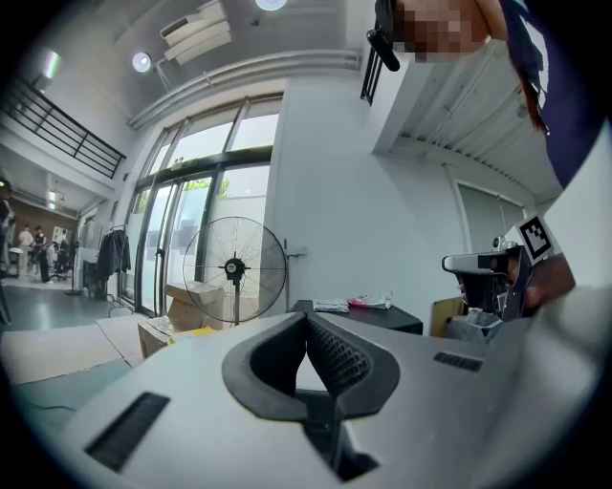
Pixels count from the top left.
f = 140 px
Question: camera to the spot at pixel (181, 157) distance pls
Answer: 2036 mm

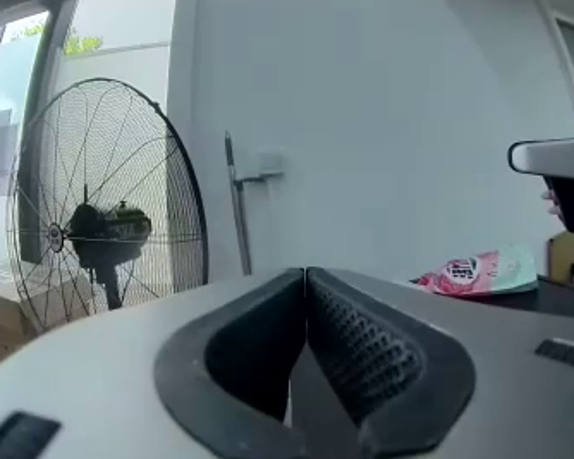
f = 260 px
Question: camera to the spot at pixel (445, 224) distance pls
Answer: 1027 mm

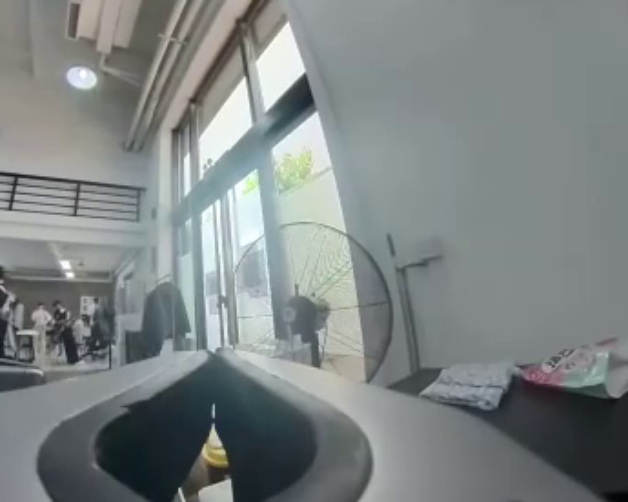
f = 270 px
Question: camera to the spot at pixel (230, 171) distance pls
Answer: 2961 mm

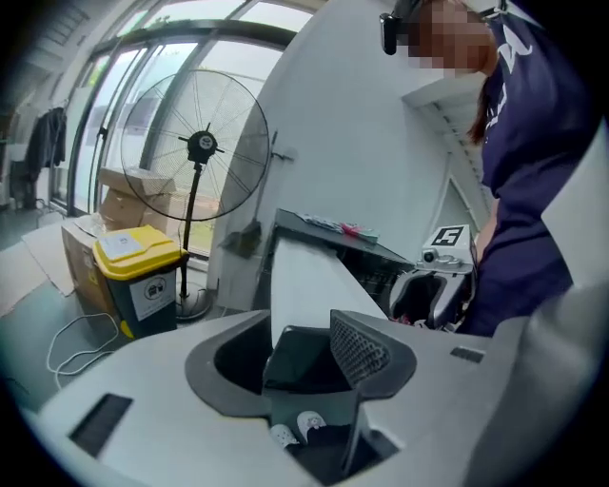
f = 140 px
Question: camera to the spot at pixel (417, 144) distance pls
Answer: 1221 mm

